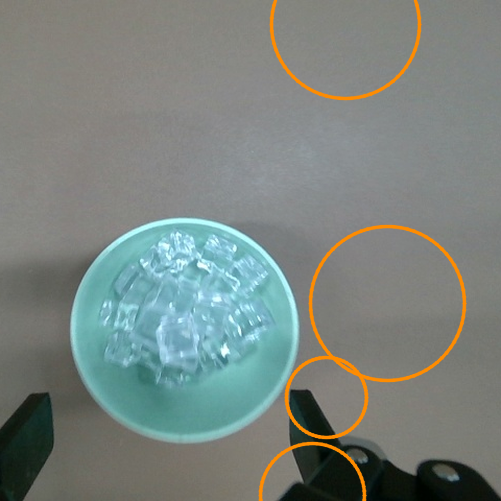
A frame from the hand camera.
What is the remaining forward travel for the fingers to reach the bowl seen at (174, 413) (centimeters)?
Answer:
9 centimeters
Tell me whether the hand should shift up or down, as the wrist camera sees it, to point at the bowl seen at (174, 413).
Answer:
down
